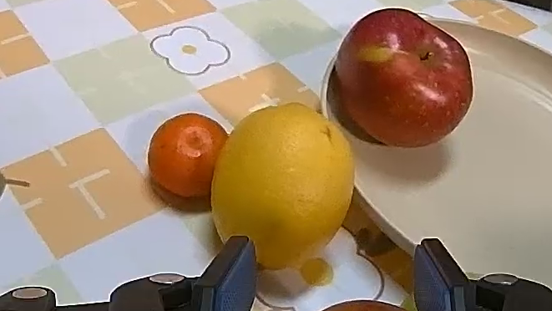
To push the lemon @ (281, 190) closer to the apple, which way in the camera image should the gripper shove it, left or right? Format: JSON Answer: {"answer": "right"}
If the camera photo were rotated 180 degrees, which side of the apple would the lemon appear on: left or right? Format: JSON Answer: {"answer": "right"}
